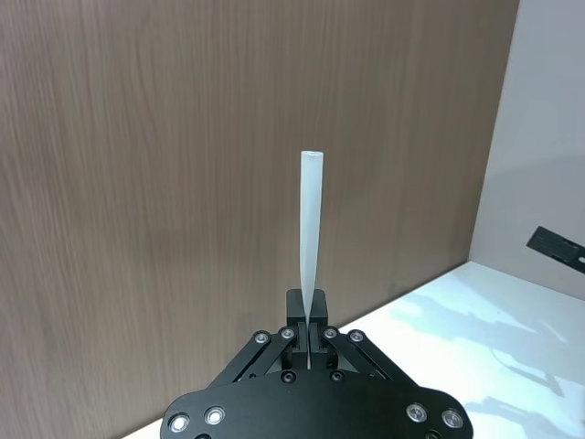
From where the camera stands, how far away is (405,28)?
1.487 ft

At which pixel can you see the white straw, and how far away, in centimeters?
(311,230), 15.3 centimeters

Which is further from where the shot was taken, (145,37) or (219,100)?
(219,100)

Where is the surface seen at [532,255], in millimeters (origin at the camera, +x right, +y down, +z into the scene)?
(474, 67, 702)

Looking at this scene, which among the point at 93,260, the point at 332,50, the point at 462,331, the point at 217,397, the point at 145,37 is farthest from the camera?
the point at 462,331

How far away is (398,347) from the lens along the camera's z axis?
51.0cm

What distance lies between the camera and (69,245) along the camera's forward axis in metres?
0.28

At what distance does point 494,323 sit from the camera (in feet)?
1.91

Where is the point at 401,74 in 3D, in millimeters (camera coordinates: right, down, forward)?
(146, -195, 474)

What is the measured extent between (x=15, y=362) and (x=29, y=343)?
0.056ft

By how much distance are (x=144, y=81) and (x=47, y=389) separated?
26.9 cm

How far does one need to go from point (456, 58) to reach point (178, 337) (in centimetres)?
54.7

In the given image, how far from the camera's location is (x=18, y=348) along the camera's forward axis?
279mm

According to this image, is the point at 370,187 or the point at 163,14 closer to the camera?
the point at 163,14

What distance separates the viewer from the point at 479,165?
69.5 centimetres

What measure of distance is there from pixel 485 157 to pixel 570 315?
12.48 inches

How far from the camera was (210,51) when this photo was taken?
308 millimetres

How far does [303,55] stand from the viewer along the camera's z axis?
0.37m
